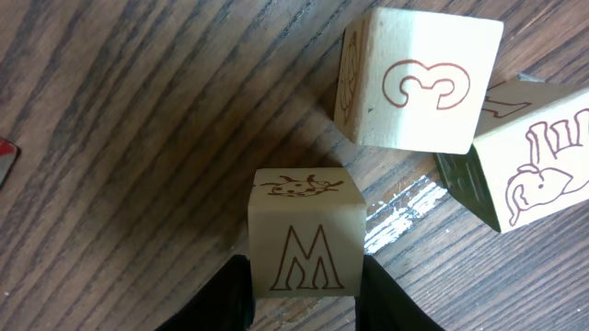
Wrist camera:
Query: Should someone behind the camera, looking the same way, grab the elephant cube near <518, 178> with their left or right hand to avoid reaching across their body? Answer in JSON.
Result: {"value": "right"}
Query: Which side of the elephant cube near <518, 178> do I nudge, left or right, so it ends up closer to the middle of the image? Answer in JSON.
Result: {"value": "right"}
